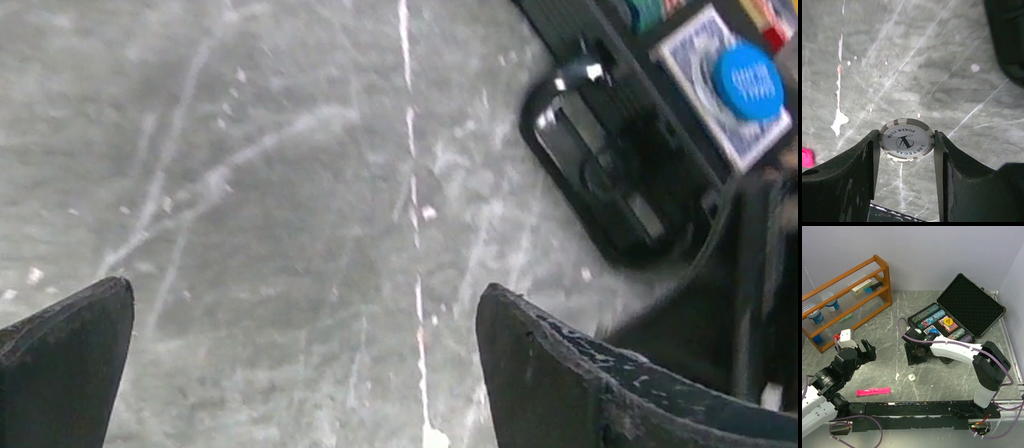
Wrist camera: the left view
The fingertips would come level with the blue button at (746, 82) after a forward move of 21 cm.
The left/right gap between the gripper fingers and the blue button at (746, 82) measures 25 cm to the right.
